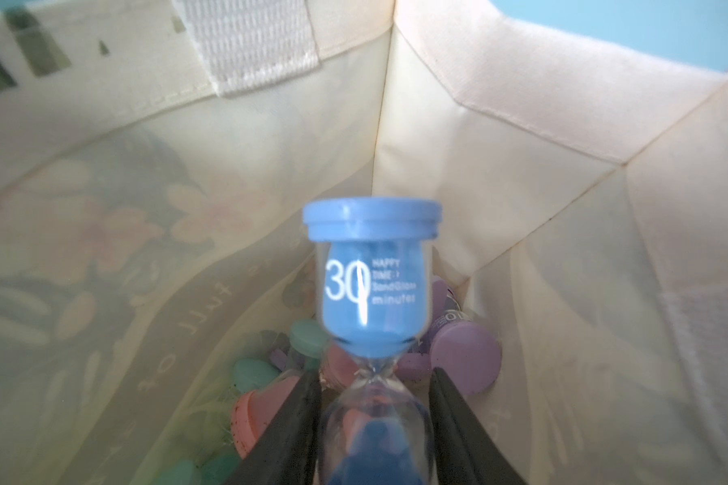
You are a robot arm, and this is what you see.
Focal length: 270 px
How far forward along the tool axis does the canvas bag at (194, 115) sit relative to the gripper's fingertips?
1.5 in
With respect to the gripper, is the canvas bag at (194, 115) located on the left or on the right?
left
